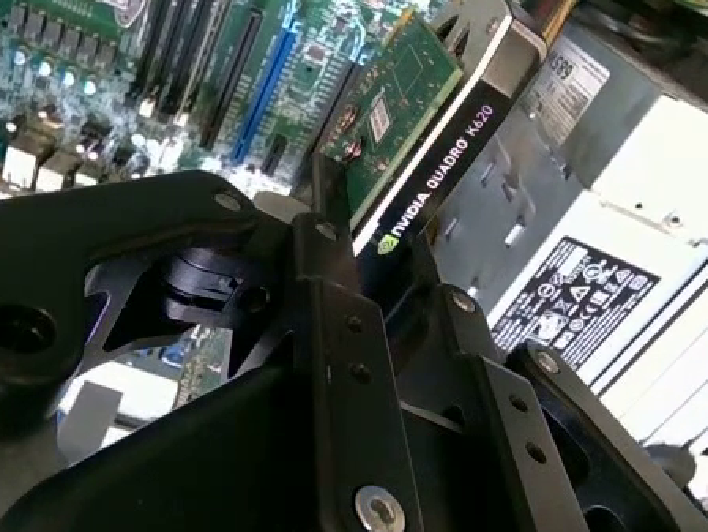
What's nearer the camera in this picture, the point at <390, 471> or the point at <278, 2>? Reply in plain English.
Of the point at <390, 471> and the point at <278, 2>, nearest the camera position is the point at <390, 471>.
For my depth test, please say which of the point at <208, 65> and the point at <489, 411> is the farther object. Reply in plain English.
Comparing the point at <489, 411> and the point at <208, 65>, the more distant object is the point at <208, 65>.
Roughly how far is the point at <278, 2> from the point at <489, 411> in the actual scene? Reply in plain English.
The estimated distance from the point at <489, 411> to the point at <278, 2> is 12.0 inches.
